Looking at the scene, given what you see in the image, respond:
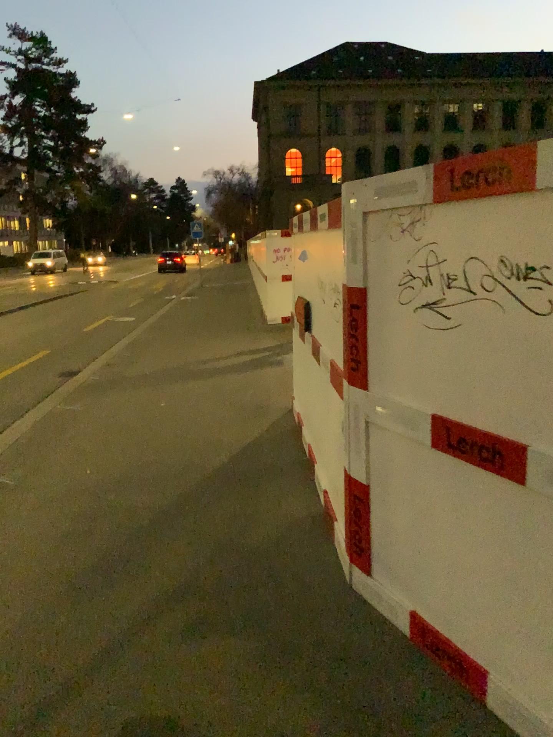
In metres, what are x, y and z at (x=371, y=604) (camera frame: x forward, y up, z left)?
(3.16, -1.26, -0.50)

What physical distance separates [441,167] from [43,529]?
11.1ft

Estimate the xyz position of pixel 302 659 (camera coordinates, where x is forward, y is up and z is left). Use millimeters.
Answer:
(2758, -1349, -122)

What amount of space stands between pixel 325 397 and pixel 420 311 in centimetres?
159

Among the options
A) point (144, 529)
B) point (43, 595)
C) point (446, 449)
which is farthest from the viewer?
point (144, 529)

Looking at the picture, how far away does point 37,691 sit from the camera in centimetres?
261

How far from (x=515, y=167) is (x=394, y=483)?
5.00ft

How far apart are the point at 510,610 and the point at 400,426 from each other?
34.2 inches

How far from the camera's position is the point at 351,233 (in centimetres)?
297

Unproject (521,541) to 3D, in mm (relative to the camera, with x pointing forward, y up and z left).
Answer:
(2189, -648, -881)

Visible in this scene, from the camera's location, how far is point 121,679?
105 inches

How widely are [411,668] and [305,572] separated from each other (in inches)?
35.9

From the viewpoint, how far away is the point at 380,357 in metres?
2.88

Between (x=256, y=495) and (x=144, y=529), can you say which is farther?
(x=256, y=495)

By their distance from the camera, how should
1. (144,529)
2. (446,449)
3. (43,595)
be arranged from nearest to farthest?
1. (446,449)
2. (43,595)
3. (144,529)

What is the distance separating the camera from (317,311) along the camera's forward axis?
4.03m

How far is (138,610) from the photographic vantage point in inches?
125

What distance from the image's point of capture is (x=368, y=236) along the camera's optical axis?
9.39ft

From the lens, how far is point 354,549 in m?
3.21

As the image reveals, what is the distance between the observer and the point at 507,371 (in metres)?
2.17

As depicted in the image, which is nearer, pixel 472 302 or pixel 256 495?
pixel 472 302

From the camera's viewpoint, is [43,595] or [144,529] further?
[144,529]

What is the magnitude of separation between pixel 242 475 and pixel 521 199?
3.49 metres
